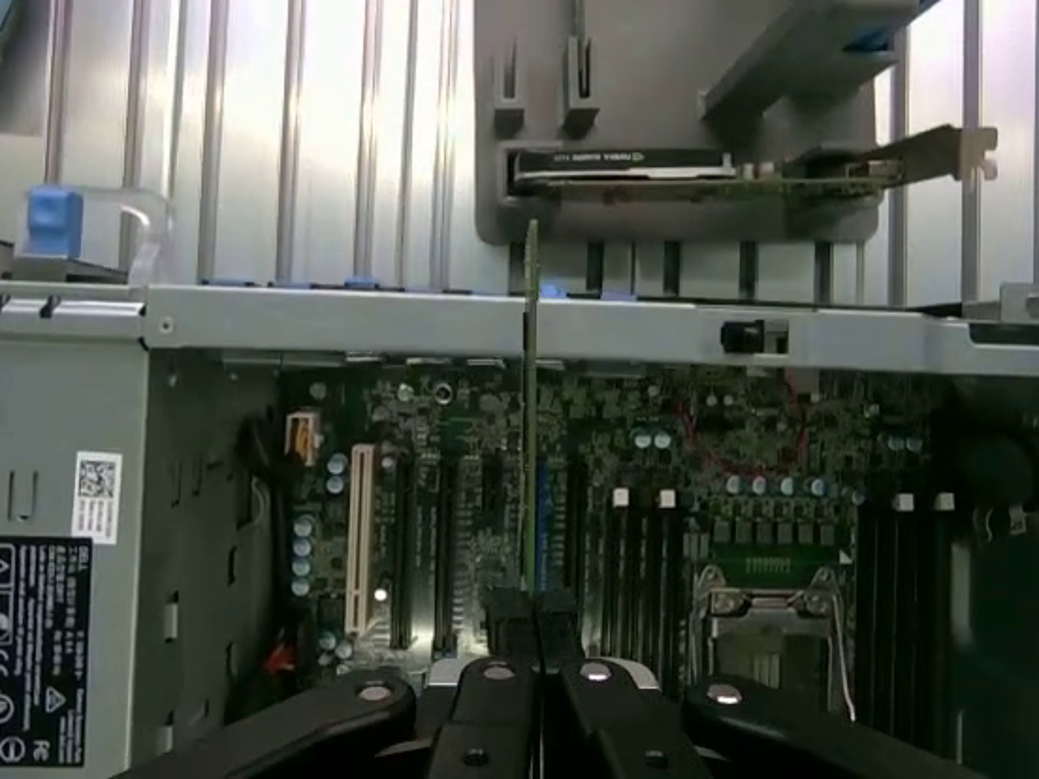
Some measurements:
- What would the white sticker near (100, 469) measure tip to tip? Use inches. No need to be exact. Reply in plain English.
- Roughly 1 in.
